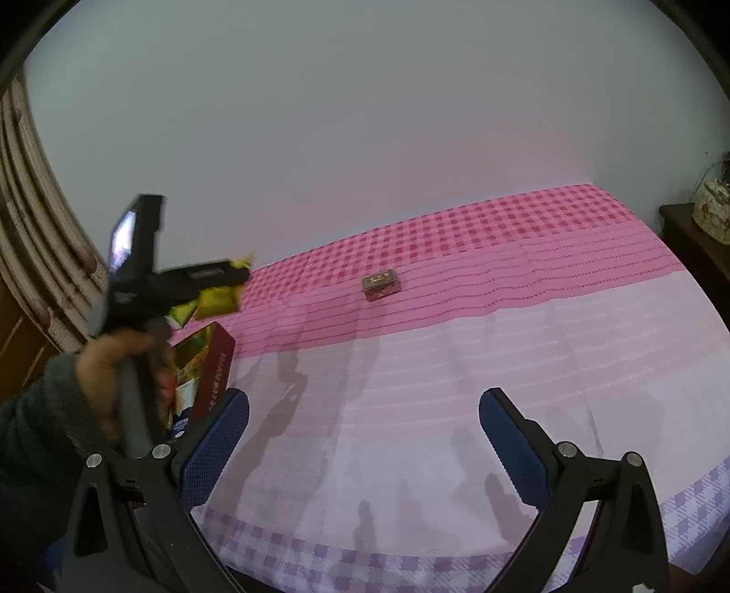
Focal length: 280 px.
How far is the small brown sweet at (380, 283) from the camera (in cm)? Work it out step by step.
Actual span ≈ 5.0 cm
Edge pixels: (363, 290), (397, 278)
Span in pixels = sqrt((397 - 363)^2 + (290 - 278)^2) = 36 px
Distance from the camera = focal length * actual span / span in pixels = 280 * 5.0 / 36 = 38.9 cm
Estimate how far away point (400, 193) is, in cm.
50.6
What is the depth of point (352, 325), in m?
0.376
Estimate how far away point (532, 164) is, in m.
0.409
